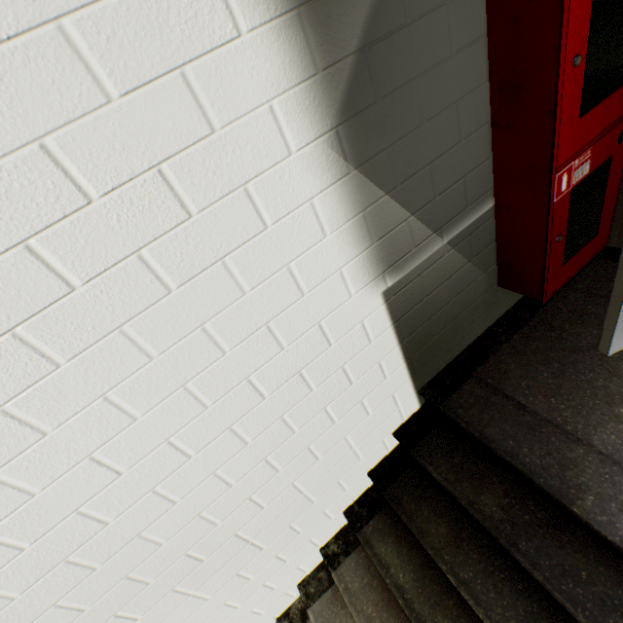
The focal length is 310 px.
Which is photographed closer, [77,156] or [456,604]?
[77,156]

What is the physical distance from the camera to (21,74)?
71 cm

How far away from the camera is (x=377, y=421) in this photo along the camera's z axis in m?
2.00

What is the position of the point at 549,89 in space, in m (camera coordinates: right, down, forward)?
(0.93, -0.87, 1.22)

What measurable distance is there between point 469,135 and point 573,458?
1628 mm

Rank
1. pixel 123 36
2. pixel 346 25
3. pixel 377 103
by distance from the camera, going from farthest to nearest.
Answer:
1. pixel 377 103
2. pixel 346 25
3. pixel 123 36

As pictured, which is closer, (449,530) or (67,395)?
(67,395)

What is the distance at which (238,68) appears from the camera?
90cm

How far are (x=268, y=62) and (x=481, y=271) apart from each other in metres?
1.62

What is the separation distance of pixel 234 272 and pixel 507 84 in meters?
1.40

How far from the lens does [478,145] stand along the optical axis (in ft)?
4.91

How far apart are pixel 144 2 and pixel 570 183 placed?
5.97ft

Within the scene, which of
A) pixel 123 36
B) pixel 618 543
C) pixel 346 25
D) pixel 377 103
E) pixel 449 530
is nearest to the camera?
pixel 123 36

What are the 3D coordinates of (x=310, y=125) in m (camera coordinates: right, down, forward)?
(-0.01, -0.64, 1.07)

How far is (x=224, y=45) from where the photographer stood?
87 centimetres

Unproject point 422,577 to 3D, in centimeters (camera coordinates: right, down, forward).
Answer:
(65, 156, 182)

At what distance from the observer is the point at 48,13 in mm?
691

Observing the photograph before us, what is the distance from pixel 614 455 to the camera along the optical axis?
4.83 feet

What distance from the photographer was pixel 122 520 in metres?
1.32

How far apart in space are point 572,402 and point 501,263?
866 millimetres

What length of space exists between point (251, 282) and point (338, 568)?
2.16m

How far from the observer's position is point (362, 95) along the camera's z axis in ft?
3.67

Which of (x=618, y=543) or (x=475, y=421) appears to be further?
(x=475, y=421)
